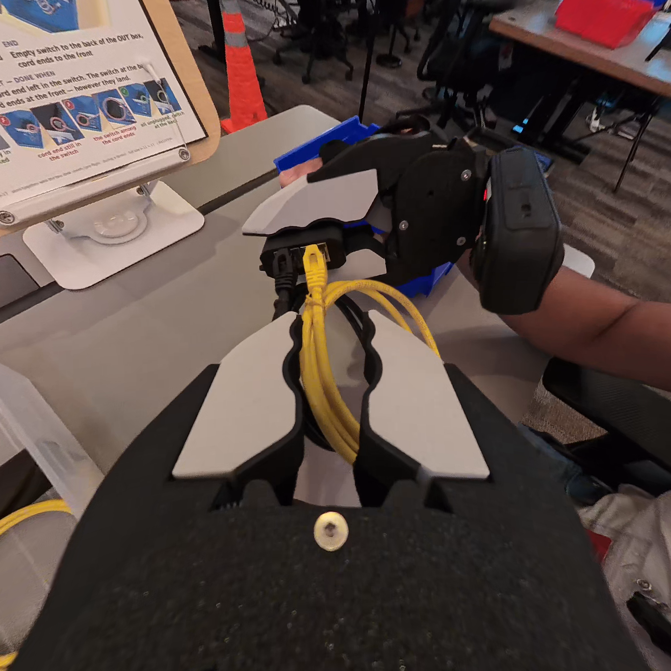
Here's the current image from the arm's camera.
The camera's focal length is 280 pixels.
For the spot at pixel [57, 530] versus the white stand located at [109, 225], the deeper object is the white stand located at [109, 225].
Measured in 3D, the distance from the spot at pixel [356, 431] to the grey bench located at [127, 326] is 15 inches.
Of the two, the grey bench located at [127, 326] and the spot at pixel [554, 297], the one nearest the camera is the spot at pixel [554, 297].
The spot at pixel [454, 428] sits 3 inches from the camera.
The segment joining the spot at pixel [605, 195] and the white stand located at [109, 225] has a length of 107 inches.
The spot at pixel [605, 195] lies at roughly 74 inches from the camera.
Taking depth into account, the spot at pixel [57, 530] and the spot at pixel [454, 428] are 15 inches apart.
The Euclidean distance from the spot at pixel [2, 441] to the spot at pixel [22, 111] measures 13 inches.
